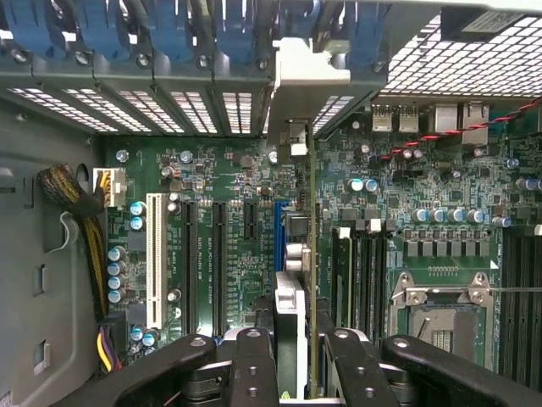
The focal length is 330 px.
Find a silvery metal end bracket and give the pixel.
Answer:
[298, 80]

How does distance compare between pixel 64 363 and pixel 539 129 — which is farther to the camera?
pixel 539 129

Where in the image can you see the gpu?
[296,246]

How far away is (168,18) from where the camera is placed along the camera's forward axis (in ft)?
0.319

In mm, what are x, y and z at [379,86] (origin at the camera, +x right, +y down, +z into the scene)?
(40, -44, 120)

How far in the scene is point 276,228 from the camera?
0.727ft

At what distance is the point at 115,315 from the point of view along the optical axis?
21.4 centimetres

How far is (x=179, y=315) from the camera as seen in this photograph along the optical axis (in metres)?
0.223

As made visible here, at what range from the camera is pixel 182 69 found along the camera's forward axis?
0.114 m

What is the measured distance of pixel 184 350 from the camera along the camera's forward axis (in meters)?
0.100

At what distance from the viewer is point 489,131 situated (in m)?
0.231

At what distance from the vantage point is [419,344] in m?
0.104

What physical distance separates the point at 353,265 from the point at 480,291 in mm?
94

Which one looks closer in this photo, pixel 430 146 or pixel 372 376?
pixel 372 376

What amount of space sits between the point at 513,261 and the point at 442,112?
122mm

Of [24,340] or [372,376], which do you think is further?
[24,340]

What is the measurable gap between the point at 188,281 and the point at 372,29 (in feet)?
0.595

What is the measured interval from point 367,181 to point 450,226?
7.0cm

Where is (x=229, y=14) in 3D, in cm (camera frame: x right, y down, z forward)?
(-1.2, -5.7, 9.8)

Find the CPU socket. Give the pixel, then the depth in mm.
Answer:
[440,313], 233 mm
